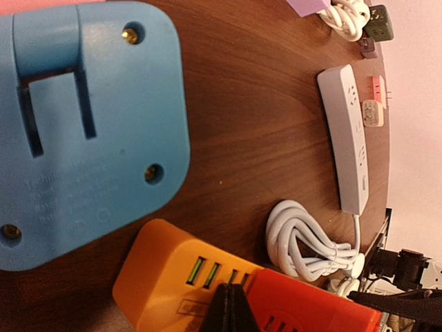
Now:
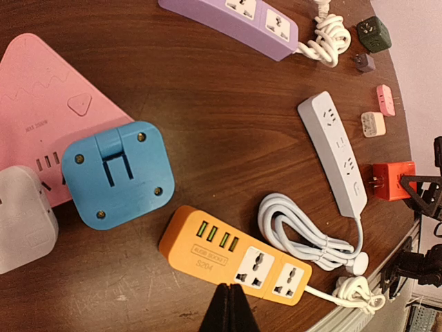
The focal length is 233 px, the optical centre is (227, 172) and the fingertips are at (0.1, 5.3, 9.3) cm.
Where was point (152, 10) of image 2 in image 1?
out of view
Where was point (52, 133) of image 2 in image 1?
out of view
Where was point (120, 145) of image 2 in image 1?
[75, 46]
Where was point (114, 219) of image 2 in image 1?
[42, 247]
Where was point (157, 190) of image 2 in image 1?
[152, 171]
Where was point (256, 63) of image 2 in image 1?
[280, 10]
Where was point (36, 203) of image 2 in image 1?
out of view
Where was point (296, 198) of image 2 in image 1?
[308, 190]
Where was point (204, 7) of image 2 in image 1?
out of view
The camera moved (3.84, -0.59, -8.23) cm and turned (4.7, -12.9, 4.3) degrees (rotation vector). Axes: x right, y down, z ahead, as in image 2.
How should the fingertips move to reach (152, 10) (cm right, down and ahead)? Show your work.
In image 1: out of view, so can't triangulate
Depth by eye ≈ 18.3 cm
Right of the camera ≈ -7.3 cm
Down from the camera ≈ -16.0 cm
From the fingertips = (right, down, depth) − fingertips = (-7.3, -16.0, 18.3) − (0.1, 5.3, 9.3) = (-7.4, -21.3, 9.0) cm
Between the fingers? no
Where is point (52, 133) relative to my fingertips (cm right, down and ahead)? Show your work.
In image 1: out of view, so can't triangulate
Depth by eye ≈ 11.5 cm
Right of the camera ≈ -10.8 cm
Down from the camera ≈ -2.4 cm
From the fingertips = (right, down, depth) − fingertips = (-10.8, -2.4, 11.5) − (0.1, 5.3, 9.3) = (-10.9, -7.7, 2.2) cm
Between the fingers? no
